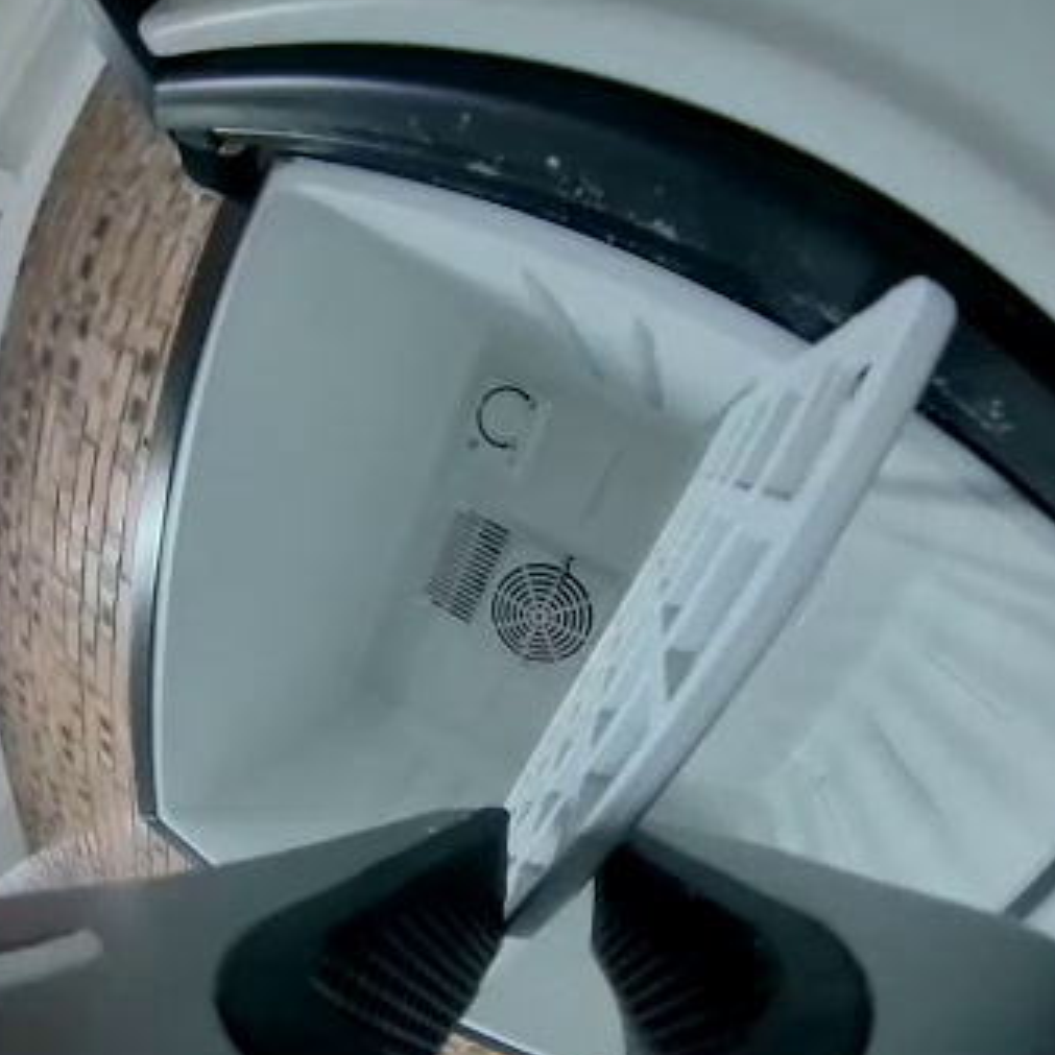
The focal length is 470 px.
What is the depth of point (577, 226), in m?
0.109
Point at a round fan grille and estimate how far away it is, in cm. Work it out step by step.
Position in the image: (546, 618)
Edge pixels: (489, 612), (593, 612)
Size in the image = 593 - 489 = 104 px
Actual size ~ 8.2 cm
Distance from the camera = focal length * actual size / size in the image = 470 * 8.2 / 104 = 37.1 cm
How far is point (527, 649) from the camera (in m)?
0.372
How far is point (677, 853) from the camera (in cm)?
8.2
